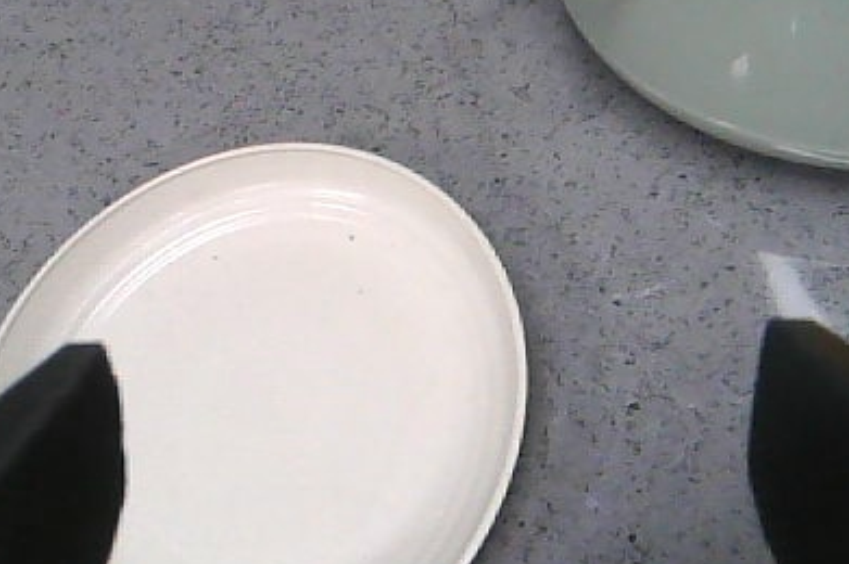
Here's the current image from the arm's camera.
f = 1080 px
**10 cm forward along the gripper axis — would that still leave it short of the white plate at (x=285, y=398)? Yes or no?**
Yes

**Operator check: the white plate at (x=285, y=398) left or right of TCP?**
Left

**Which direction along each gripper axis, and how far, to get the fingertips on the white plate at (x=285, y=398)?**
Left by 4.9 cm, down by 15.4 cm and forward by 21.8 cm

